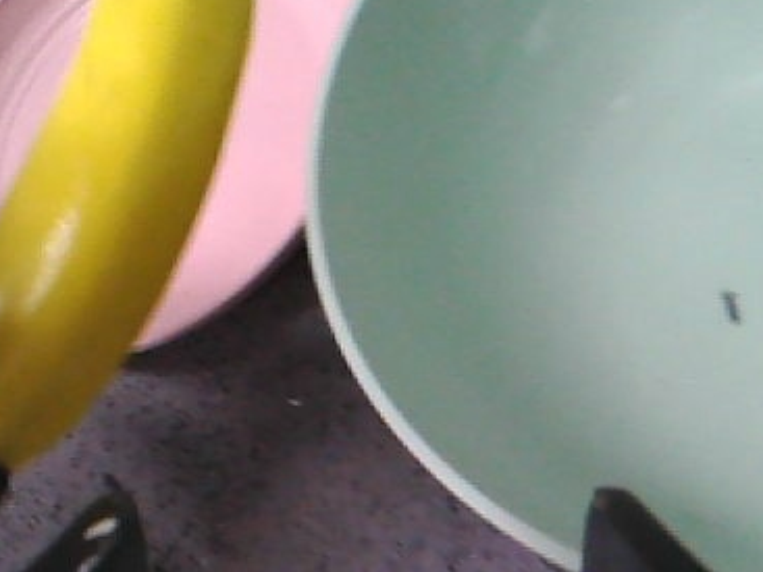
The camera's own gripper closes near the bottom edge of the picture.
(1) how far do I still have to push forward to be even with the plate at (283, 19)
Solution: 29.6 centimeters.
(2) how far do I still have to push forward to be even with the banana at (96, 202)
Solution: 11.3 centimeters.
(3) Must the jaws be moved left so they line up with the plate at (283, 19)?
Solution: Yep.
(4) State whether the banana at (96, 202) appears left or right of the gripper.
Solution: Left.
